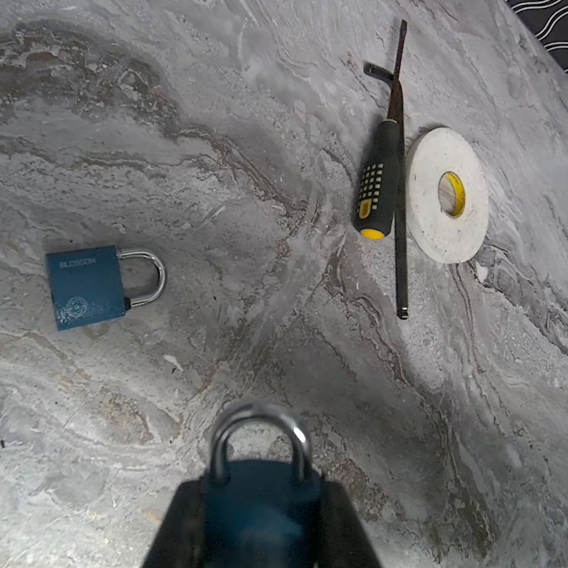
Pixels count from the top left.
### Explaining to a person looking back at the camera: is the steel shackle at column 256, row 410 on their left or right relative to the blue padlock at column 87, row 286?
Left.

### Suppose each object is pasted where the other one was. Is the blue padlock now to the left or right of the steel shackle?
Right.

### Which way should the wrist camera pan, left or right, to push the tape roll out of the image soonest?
Left.

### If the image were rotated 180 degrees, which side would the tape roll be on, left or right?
Left.

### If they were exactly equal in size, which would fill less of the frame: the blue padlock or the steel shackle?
The blue padlock.

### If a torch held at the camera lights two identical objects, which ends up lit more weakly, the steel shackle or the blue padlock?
The blue padlock.

